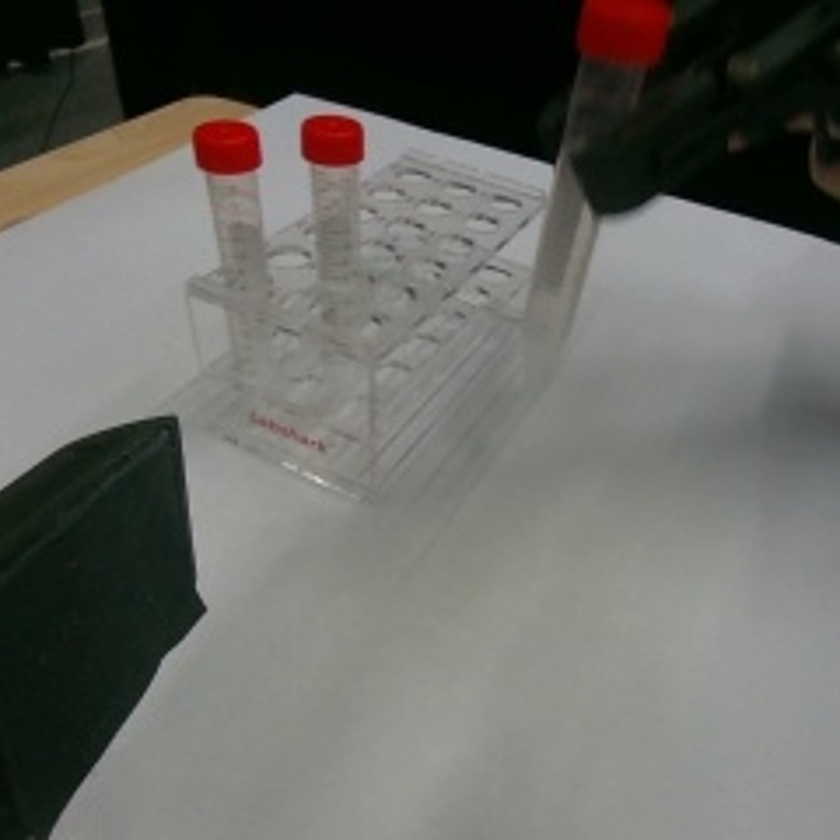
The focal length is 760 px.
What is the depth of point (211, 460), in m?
0.306
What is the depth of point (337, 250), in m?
0.275
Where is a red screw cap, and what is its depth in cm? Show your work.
Position in the image: (621, 43)
Endpoints: (579, 33), (666, 33)
Apparent size = 666 - 579 = 87 px
True size: about 2.1 cm
Distance = focal length * true size / apparent size = 760 * 2.1 / 87 = 18.3 cm
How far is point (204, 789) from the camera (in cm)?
21.1
